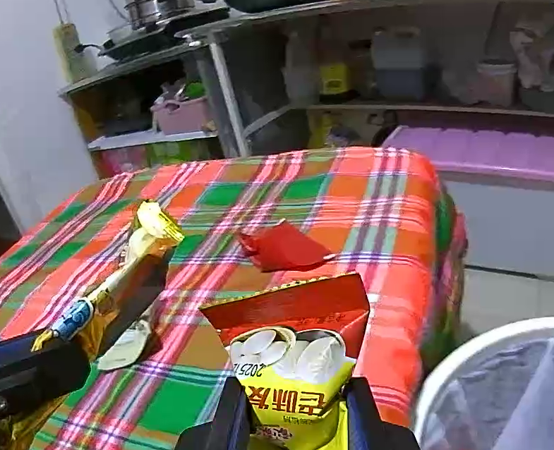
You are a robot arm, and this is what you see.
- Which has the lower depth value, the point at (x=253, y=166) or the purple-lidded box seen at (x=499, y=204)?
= point at (x=253, y=166)
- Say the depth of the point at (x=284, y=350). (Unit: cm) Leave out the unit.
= 11.1
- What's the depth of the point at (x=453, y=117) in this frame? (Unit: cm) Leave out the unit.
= 117.8
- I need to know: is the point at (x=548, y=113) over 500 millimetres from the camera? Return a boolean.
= True
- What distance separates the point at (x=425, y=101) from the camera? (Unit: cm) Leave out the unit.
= 114.8
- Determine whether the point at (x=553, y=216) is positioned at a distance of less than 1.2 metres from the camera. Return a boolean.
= True
